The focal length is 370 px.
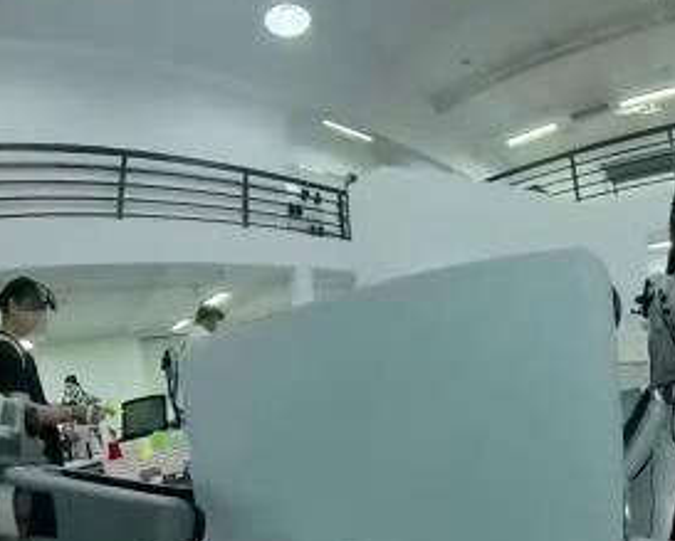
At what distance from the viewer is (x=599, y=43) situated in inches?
197.02

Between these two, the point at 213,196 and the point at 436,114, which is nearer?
the point at 213,196

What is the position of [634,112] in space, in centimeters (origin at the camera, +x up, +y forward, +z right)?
(361.2, 591.7, 534.6)

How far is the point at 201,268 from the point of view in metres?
4.79

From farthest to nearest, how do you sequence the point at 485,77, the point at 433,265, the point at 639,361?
the point at 485,77 → the point at 433,265 → the point at 639,361

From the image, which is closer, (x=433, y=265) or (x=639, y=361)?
(x=639, y=361)

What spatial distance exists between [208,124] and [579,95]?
630.4cm

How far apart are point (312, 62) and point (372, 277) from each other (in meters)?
3.57

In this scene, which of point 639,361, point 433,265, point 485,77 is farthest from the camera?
point 485,77

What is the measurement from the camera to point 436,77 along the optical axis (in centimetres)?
662.5

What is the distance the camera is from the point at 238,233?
4969 millimetres

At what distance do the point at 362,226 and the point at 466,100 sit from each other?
3718 mm

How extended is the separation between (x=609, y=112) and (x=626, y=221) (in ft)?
16.52

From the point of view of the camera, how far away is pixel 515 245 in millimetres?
3579

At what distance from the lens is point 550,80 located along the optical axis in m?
6.16

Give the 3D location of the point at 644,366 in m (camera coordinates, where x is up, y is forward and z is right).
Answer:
(-0.632, 2.129, 2.296)

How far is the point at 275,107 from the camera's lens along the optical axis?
5.94 m

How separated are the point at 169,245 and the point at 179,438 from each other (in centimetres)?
295.5

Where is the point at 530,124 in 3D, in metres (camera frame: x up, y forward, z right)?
(3.373, 7.443, 3.802)

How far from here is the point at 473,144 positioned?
27.733 feet

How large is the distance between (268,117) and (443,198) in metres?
3.00

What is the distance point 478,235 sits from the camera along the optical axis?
3.95m

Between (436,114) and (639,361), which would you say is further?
(436,114)
